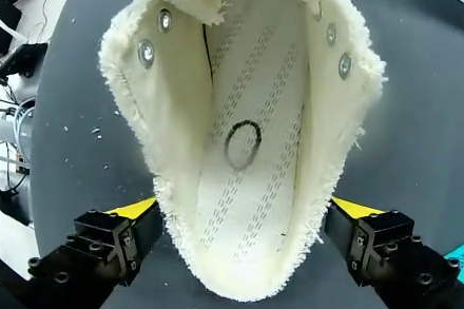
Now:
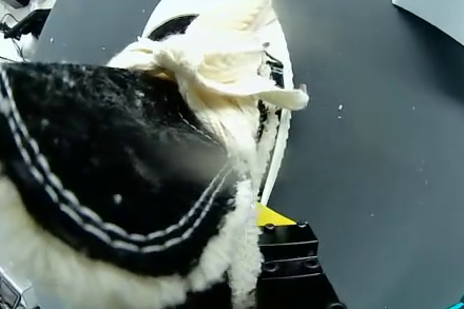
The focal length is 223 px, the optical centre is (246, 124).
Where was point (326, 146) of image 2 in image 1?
hidden
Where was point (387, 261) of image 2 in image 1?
[435, 149]
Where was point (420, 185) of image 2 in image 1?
[432, 77]
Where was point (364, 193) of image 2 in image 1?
[393, 83]
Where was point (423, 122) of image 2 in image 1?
[414, 30]
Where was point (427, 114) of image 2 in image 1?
[414, 25]
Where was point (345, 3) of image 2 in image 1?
out of view
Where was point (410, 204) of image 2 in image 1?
[431, 93]
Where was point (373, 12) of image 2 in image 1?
out of view
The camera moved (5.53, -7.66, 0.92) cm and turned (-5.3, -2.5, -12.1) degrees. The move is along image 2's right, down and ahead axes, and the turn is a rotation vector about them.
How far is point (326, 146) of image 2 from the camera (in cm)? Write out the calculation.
Same point in image 1: hidden, so can't triangulate
Depth ≈ 15.2 cm
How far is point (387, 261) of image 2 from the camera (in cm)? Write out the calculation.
Same point in image 1: (435, 149)
Lens distortion: too large to triangulate
Depth ≈ 14.6 cm
